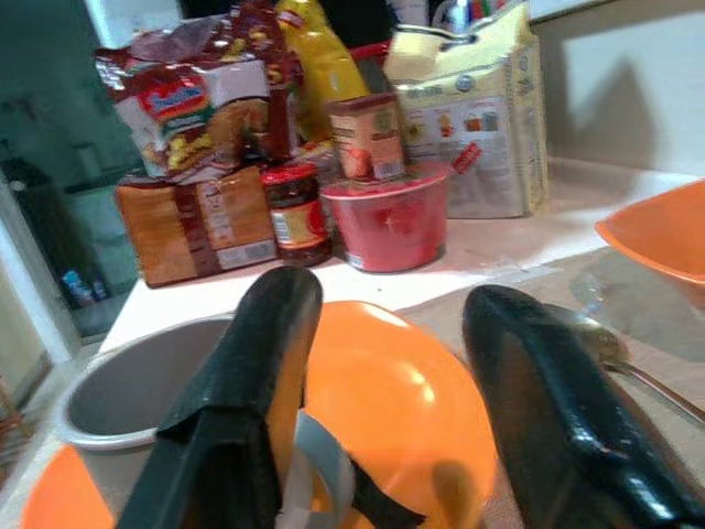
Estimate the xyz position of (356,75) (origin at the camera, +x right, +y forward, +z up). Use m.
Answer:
(-0.001, 0.528, 0.226)

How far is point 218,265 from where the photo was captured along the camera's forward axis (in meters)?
0.533

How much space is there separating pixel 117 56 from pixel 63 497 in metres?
0.435

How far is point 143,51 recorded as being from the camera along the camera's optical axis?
1.556ft

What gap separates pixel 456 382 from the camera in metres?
0.248

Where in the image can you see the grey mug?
(122, 409)

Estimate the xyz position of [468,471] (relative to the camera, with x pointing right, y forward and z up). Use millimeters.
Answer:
(48, 191, -89)

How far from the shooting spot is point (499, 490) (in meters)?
0.197

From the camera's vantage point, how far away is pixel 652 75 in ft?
1.436

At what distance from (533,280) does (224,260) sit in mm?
348

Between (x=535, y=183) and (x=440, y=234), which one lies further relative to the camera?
(x=535, y=183)

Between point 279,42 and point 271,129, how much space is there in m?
0.093

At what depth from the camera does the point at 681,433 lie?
0.206 metres

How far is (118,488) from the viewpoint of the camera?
159 millimetres

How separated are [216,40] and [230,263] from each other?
248 mm

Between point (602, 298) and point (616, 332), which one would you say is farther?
point (602, 298)

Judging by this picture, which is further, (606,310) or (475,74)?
(475,74)

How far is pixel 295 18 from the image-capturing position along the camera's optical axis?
49.7cm
